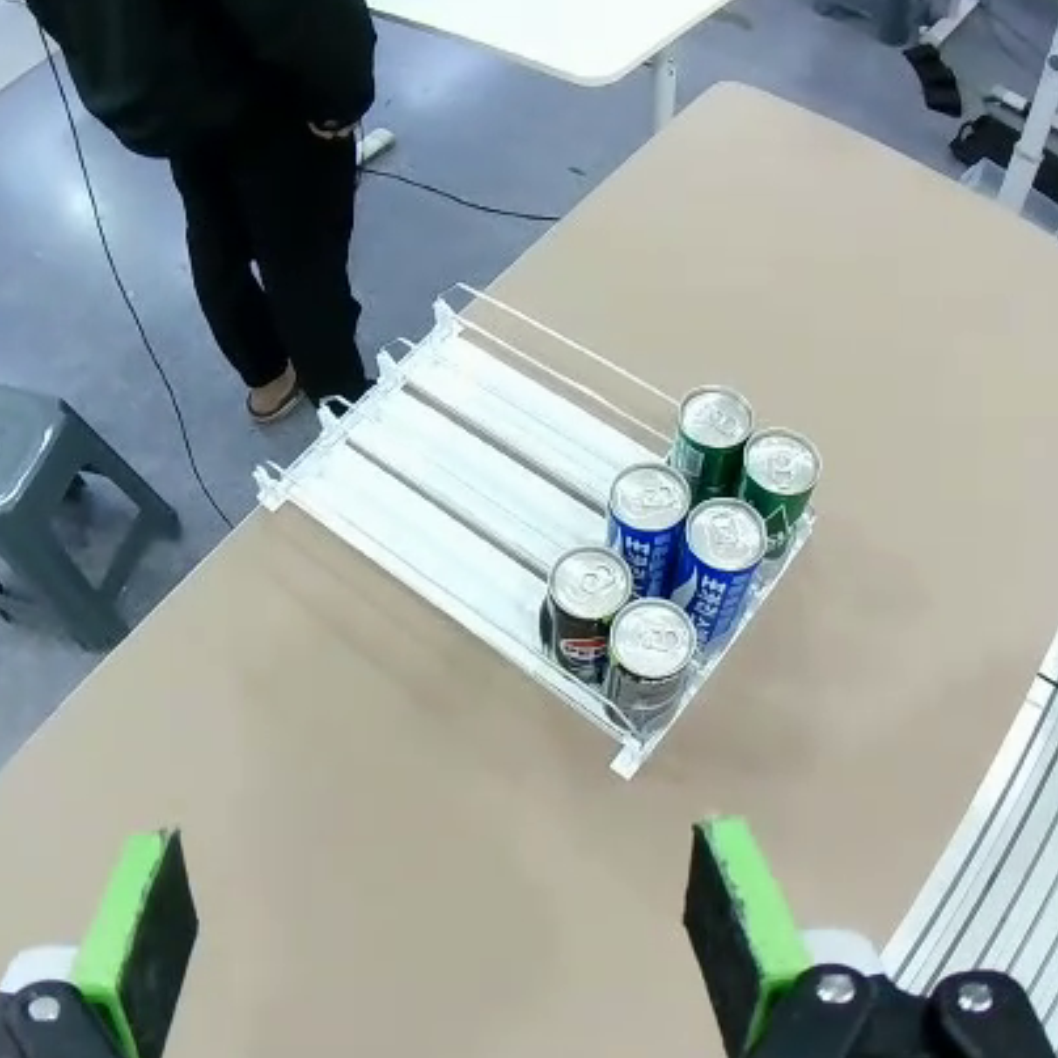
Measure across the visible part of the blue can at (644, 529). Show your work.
Real size ≈ 4.6 cm
Opposite edges: (608, 526), (681, 533)
Size in the image = sqrt((681 - 608)^2 + (533 - 526)^2) = 73 px
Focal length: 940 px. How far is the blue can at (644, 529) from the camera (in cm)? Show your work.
Depth = focal length * real size / size in the image = 940 * 4.6 / 73 = 59.2 cm
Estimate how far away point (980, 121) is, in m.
2.129
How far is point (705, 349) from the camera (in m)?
0.804
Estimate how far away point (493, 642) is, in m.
0.687
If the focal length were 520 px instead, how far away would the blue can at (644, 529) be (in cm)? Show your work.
Depth = focal length * real size / size in the image = 520 * 4.6 / 73 = 32.8 cm
